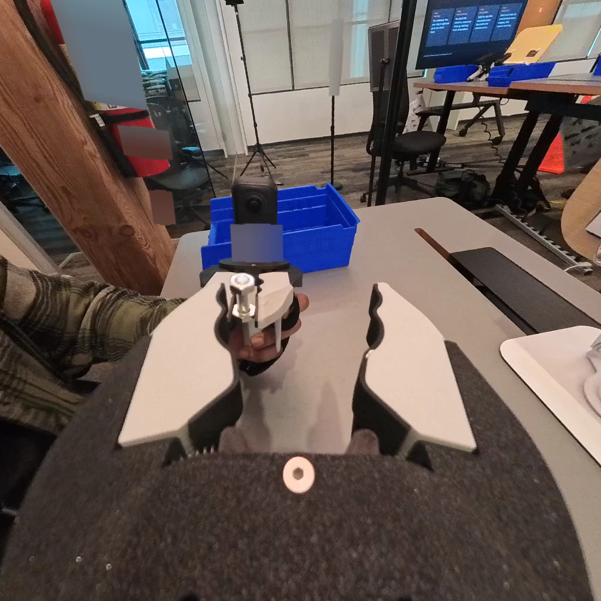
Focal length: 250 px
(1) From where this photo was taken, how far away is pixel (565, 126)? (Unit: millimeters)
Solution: 1861 millimeters
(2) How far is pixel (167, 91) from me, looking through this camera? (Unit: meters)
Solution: 2.901 meters
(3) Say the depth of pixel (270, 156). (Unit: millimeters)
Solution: 4134 millimeters
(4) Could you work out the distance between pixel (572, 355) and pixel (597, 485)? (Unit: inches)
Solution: 6.4 inches
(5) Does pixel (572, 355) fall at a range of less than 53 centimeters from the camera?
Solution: Yes
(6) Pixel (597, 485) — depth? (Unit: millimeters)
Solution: 241 millimeters
